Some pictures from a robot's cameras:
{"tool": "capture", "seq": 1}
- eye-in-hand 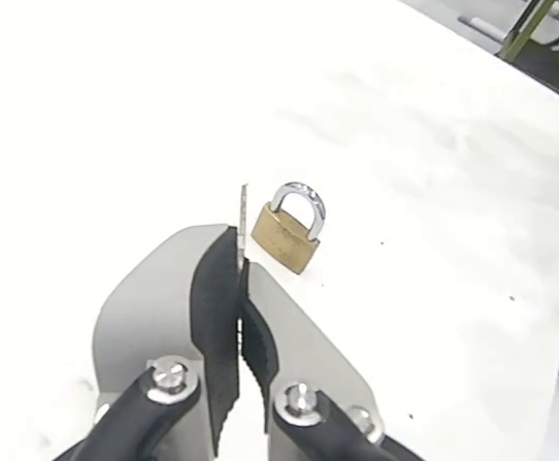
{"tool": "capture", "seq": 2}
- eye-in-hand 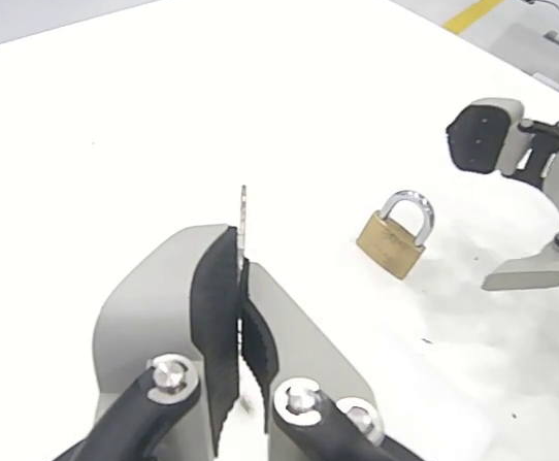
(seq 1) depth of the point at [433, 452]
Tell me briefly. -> Depth: 28.7 cm.
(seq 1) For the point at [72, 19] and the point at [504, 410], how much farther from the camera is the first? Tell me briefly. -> That's about 12.4 cm.
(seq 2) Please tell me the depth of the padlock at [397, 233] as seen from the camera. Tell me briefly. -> Maybe 35.5 cm.
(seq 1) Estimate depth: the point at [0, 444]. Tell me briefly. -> Looks like 21.8 cm.
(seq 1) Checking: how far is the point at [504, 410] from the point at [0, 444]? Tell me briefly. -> It's about 30.1 cm.
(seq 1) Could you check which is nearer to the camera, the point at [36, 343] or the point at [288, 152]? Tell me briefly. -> The closer one is the point at [36, 343].
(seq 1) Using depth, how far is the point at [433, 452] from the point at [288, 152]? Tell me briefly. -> approx 25.4 cm
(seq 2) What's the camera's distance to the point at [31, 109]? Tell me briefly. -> Roughly 38.7 cm from the viewpoint.
